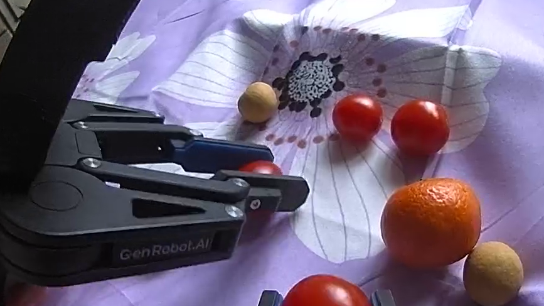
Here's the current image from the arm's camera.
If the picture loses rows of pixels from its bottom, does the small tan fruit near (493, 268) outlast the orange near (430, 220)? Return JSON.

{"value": "no"}

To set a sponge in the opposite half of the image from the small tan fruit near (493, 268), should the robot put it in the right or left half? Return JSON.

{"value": "left"}

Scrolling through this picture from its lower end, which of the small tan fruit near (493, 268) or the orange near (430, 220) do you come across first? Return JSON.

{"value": "the small tan fruit"}

